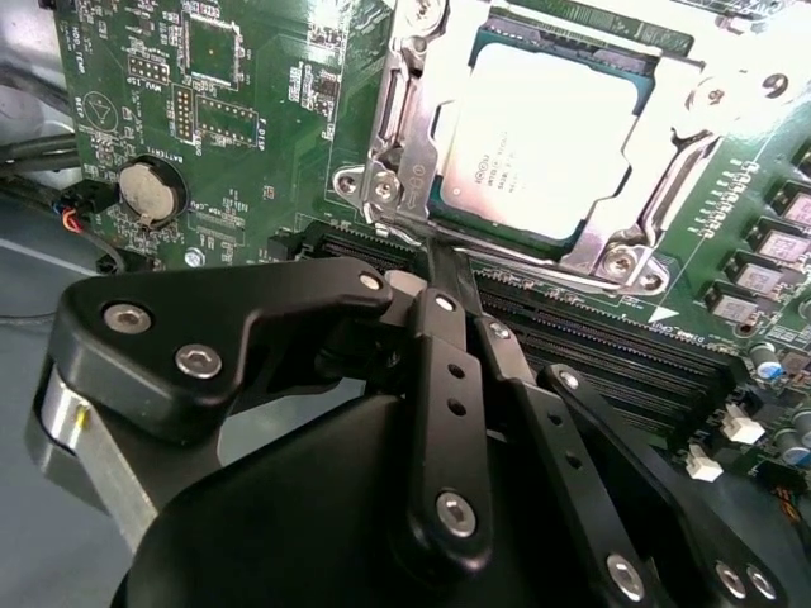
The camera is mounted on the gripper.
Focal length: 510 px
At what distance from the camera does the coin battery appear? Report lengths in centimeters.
16.5 centimetres.
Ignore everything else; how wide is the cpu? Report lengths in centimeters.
4.5 centimetres.
